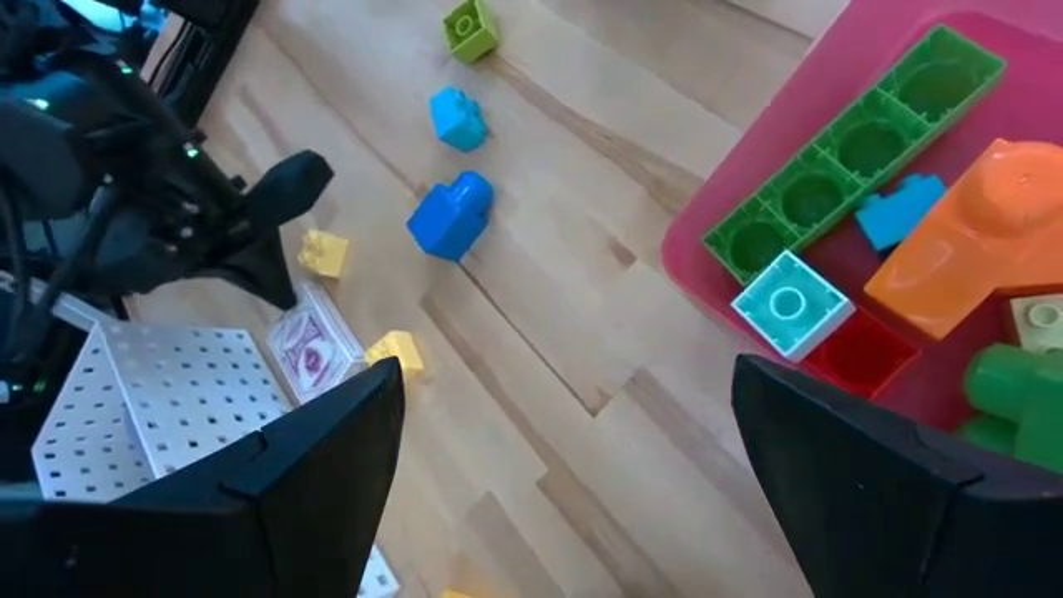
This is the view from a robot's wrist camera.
**Question:** If someone viewed this photo upside down, would the long green block @ [947, 73] look higher than the teal die @ [791, 306] to them?
**Answer:** no

**Question:** If the orange plastic block @ [980, 249] is nudged a bit to the right in the camera view, does the horizontal gap between it and the green-yellow block @ [470, 27] shrink?
**Answer:** no

**Question:** If a second camera were placed far out along the first camera's view direction, facing back at it, which object would it see as more distant, the long green block @ [947, 73] or the green-yellow block @ [470, 27]?
**Answer:** the long green block

**Question:** Moving the long green block @ [947, 73] away from the photo's centre by pushing: which side is the pusher on, left or right?
**Answer:** left

**Question:** Suppose I mirror this picture across its vertical axis. Would the orange plastic block @ [980, 249] then appear on the left or right?
**Answer:** left

**Question:** Reading the photo left to right like a line of English text, do you come to the pink tray @ [1017, 25] before or after the photo's centre?
**Answer:** after

